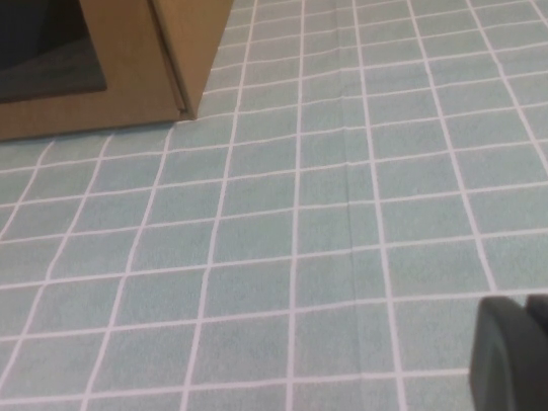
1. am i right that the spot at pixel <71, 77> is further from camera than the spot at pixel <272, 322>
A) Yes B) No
A) Yes
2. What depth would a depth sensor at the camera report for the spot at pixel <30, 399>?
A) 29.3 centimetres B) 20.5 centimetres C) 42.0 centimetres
A) 29.3 centimetres
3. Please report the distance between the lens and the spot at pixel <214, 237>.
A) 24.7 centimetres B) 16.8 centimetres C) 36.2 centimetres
C) 36.2 centimetres
